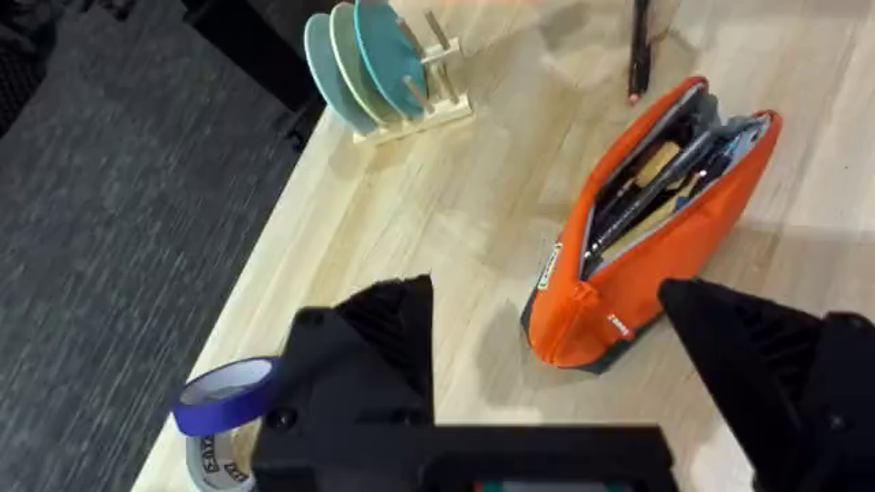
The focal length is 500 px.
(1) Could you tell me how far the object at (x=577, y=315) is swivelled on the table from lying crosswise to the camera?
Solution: 49°
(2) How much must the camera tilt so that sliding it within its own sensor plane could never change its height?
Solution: 26°
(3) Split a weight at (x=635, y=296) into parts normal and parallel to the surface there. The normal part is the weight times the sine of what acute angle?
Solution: 28°
